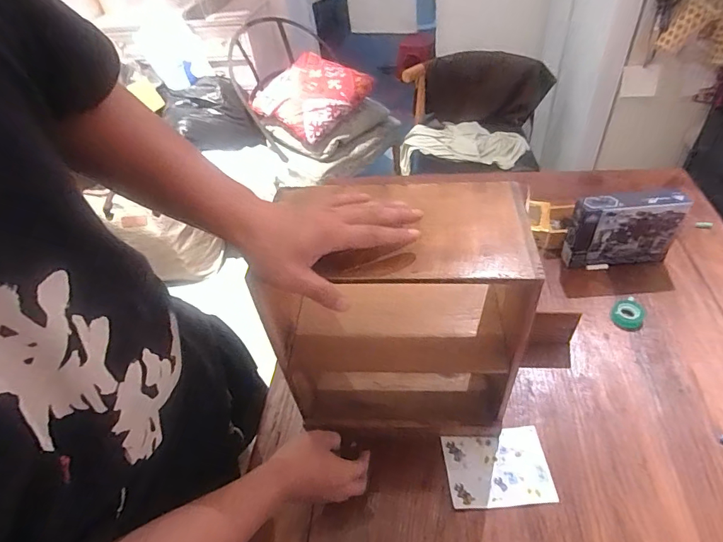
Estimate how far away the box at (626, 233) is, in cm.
83.2
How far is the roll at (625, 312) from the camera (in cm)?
77.8
